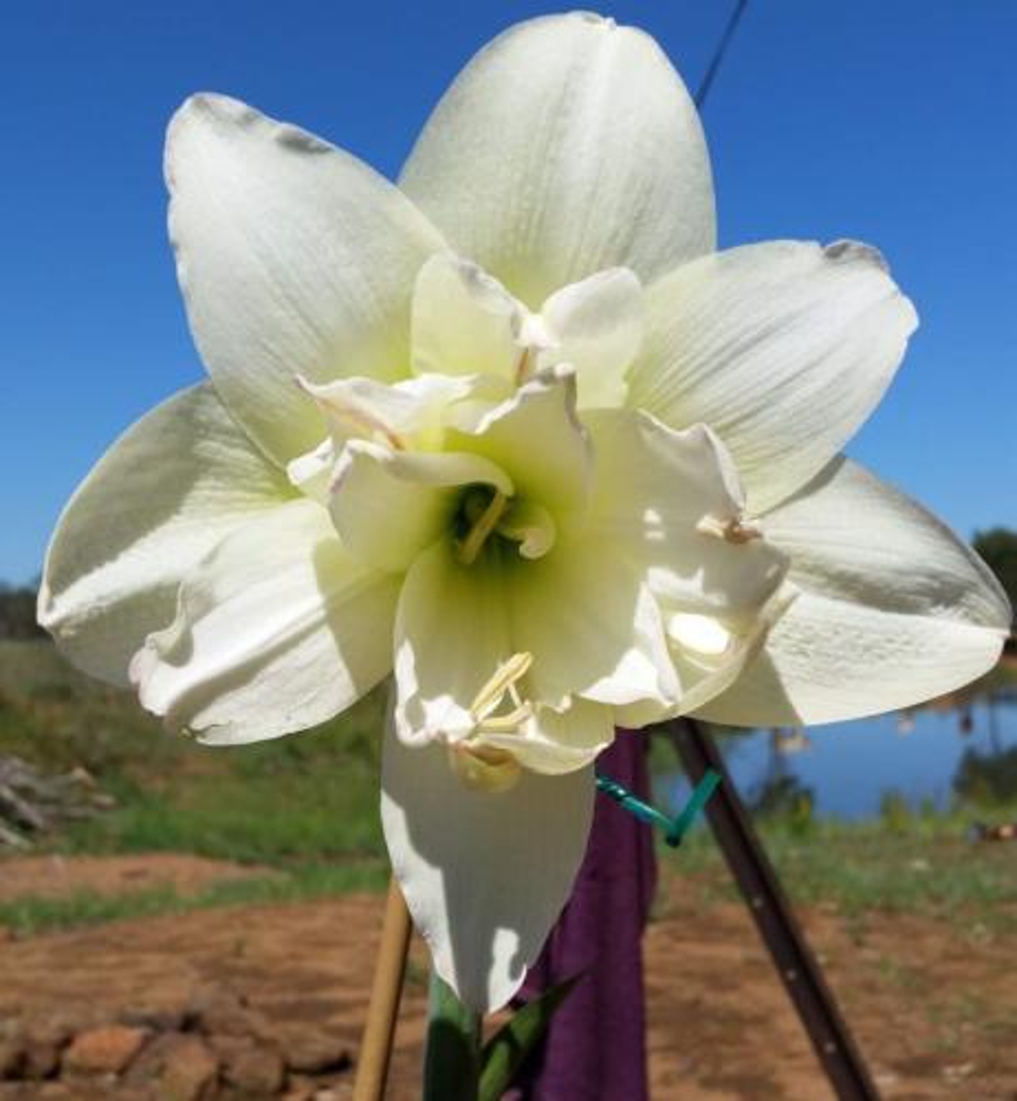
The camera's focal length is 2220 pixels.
400 millimeters of clearance, enough for the white amaryllis flower? Write 1 for yes and 0 for no.

1

20 millimeters of clearance, enough for the white flower petal located at (289, 263)? Write 1 for yes and 0 for no.

0

Can you estimate how long the inner petal cluster is? Give it in mm. Tell me briefly.

Around 92 millimeters long.

How far does the camera sit from the white flower petal located at (289, 263)? Give it in mm. Tell me briefly.

Estimated at 408 millimeters.

How far is the yellow anther located at (483, 529) from where the picture was taken? Give it in mm. Tell me briefly.

428 millimeters from the camera.

Looking at this photo, what's the depth of the green twist tie? Give it in mm. Tell me briefly.

I'd estimate 461 millimeters.

Work out how far the white amaryllis flower is from the camera's viewpoint. Give it in mm. Tell me briefly.

Approximately 424 millimeters.

